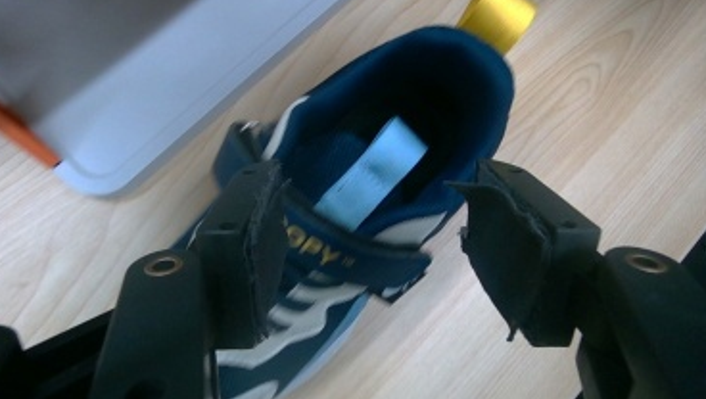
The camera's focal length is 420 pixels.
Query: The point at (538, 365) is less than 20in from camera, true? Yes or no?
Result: yes
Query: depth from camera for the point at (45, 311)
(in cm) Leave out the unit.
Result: 20
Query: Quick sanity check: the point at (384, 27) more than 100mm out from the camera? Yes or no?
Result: yes
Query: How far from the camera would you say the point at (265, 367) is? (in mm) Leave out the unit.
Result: 175
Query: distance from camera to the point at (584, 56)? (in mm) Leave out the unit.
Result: 272
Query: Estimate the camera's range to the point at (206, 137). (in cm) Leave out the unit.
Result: 23
